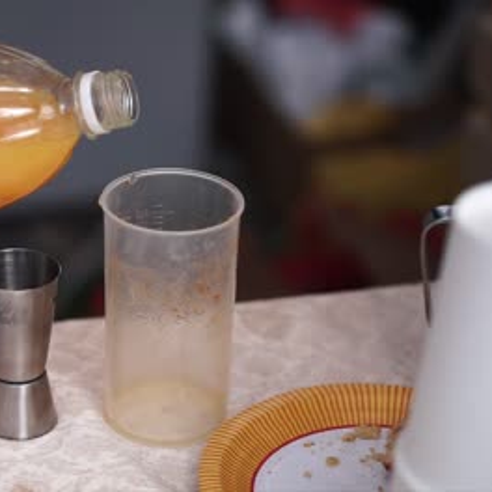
The plastic measuring cup seen at (168, 302): how wide?
Answer:
roughly 6.2 centimeters
Tell me how long the plastic measuring cup seen at (168, 302) is, end to end.
Answer:
roughly 13.6 centimeters
Can you measure the plastic measuring cup seen at (168, 302) to the stainless steel jigger seen at (17, 341)?
Answer:
roughly 7.7 centimeters
